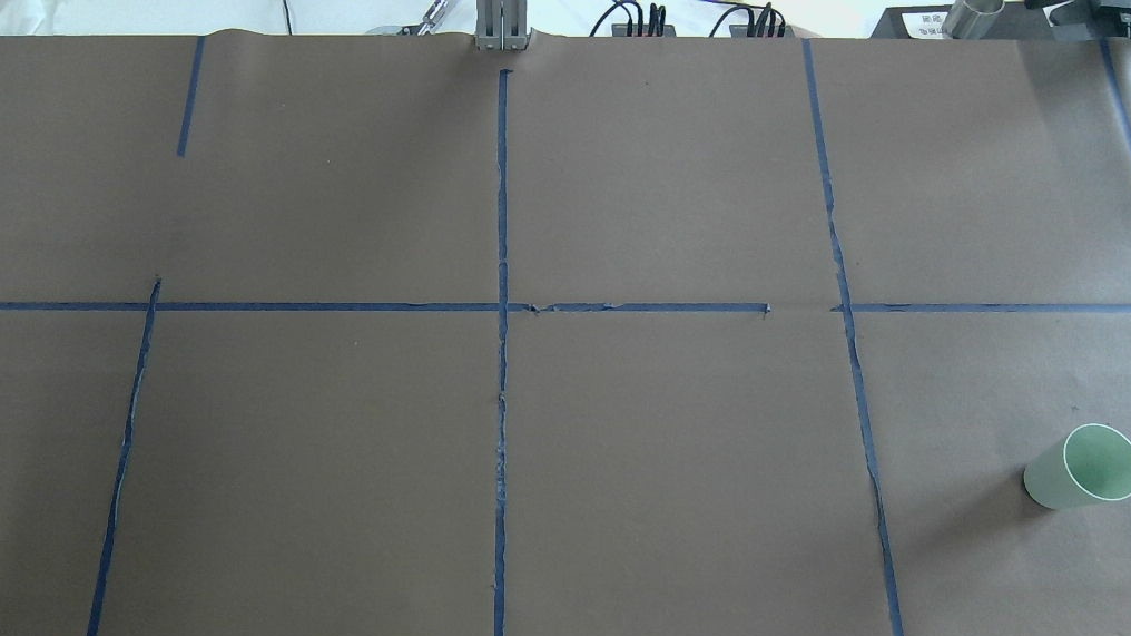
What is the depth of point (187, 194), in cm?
94.6
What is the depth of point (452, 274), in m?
0.914
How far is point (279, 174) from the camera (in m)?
0.961
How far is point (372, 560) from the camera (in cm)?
79.4
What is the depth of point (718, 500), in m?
0.821
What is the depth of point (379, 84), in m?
1.017
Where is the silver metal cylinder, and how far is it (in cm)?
(965, 19), 107.6 cm
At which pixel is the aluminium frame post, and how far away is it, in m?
(499, 25), 0.989 m
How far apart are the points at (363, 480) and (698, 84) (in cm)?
67.2
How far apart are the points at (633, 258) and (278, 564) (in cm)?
52.9
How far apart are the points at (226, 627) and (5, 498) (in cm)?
28.4
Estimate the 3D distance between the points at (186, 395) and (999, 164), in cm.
102.7
